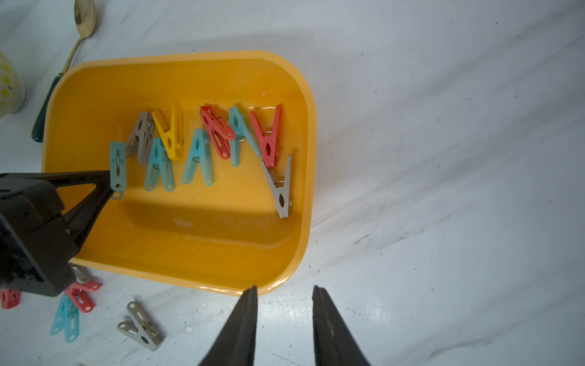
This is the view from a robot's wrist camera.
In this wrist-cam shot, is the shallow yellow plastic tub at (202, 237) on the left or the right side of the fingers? Pretty sure it's left.
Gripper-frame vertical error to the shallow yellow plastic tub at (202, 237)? It's 5.6 centimeters down in the gripper's frame.
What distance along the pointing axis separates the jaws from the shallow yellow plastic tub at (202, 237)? Around 10.6 centimeters forward.
